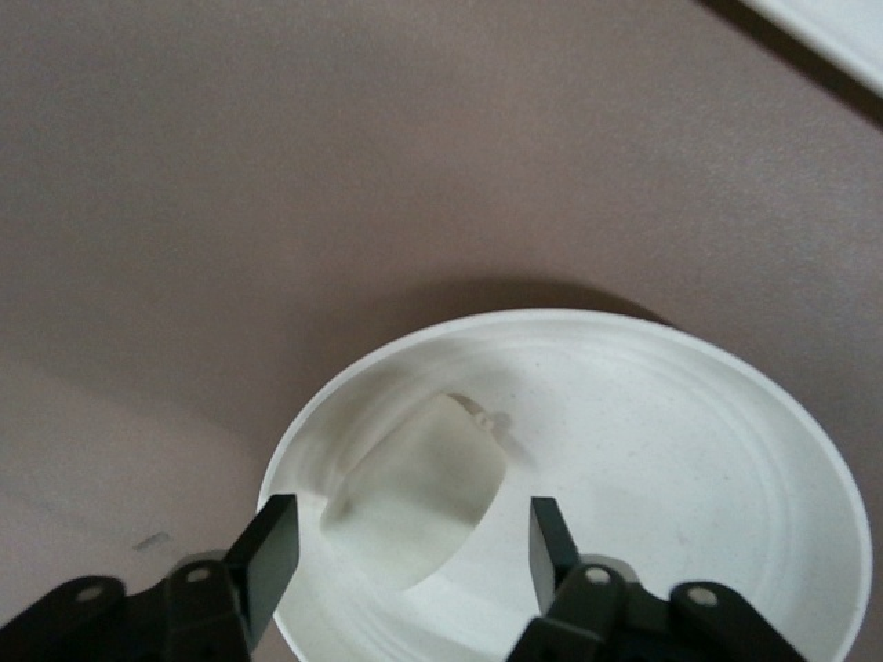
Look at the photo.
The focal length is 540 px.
Could you work out how far sideways the hand has to go to line up with the plate located at (685,469), in inches?
right: 3.6 inches
Work out how far the plate located at (685,469) is from the camera's viewpoint. [inches]
7.0 inches
